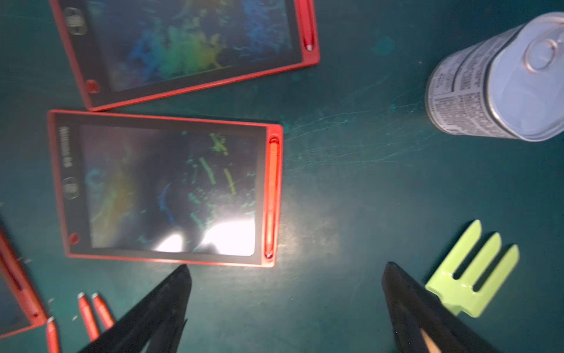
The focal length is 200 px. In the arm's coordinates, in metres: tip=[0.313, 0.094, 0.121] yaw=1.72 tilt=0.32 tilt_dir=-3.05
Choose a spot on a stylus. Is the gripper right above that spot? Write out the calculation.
Stylus: at (272, 195)
Spot straight below the gripper: (281, 201)
Offset right in the picture ≈ -0.009 m
Offset up in the picture ≈ 0.005 m
Picture right, in the arm's axes = (cos(yaw), sin(yaw)) = (cos(1.72), sin(1.72)) = (-0.149, 0.989)
Picture up, in the arm's axes = (-sin(yaw), cos(yaw)) = (-0.989, -0.149)
Move = offset right * picture right + offset up * picture up = -0.009 * (-0.149, 0.989) + 0.005 * (-0.989, -0.149) = (-0.004, -0.010) m
Goal = tip + move = (0.313, 0.094) + (-0.004, -0.010) = (0.309, 0.084) m
Length of the move = sqrt((-0.004)^2 + (-0.010)^2) = 0.011 m
Lined up (within 0.02 m)? 0.011 < 0.02, so yes
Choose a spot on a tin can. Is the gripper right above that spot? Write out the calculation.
Tin can: at (500, 80)
Spot straight below the gripper: (281, 201)
Offset right in the picture ≈ 0.148 m
Offset up in the picture ≈ 0.099 m
Picture right, in the arm's axes = (cos(yaw), sin(yaw)) = (cos(1.72), sin(1.72)) = (-0.149, 0.989)
Picture up, in the arm's axes = (-sin(yaw), cos(yaw)) = (-0.989, -0.149)
Move = offset right * picture right + offset up * picture up = 0.148 * (-0.149, 0.989) + 0.099 * (-0.989, -0.149) = (-0.120, 0.132) m
Goal = tip + move = (0.313, 0.094) + (-0.120, 0.132) = (0.193, 0.226) m
Length of the move = sqrt((-0.120)^2 + 0.132^2) = 0.178 m
Lined up (within 0.02 m)? 0.178 >= 0.02, so no
